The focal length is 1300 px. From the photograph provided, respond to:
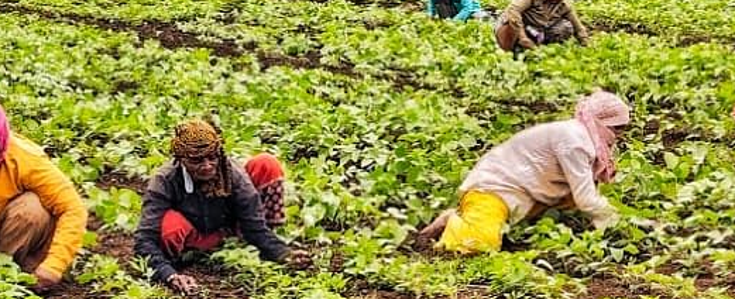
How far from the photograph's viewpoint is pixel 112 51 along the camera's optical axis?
14537mm

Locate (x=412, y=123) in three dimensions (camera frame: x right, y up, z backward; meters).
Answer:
(0.33, 0.19, -9.55)

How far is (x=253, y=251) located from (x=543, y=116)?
4289mm

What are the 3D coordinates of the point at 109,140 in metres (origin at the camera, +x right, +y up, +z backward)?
(-1.93, 0.08, -10.00)

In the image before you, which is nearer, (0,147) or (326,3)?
(0,147)

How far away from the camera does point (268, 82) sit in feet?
38.2

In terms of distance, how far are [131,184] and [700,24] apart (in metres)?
8.69

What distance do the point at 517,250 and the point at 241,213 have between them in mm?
1492

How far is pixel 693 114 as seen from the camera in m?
10.00

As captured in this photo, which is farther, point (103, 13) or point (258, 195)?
point (103, 13)

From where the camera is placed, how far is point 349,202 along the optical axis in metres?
7.59

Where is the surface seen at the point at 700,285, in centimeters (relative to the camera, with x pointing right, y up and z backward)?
(162, -66, -627)

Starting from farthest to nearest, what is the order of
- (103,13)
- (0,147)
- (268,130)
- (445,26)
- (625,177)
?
(103,13) > (445,26) > (268,130) > (625,177) > (0,147)

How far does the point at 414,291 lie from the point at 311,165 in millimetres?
2527

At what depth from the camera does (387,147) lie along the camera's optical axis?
9160 mm

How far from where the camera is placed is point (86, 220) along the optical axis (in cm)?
726

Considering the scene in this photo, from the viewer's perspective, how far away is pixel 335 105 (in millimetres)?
10770

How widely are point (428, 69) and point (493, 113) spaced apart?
2063 mm

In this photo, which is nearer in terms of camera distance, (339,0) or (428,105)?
(428,105)

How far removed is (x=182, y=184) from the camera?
21.8 feet

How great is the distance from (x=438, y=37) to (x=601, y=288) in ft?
26.5

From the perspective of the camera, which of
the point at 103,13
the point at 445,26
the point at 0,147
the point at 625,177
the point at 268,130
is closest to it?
the point at 0,147

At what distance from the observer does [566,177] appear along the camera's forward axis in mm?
7011
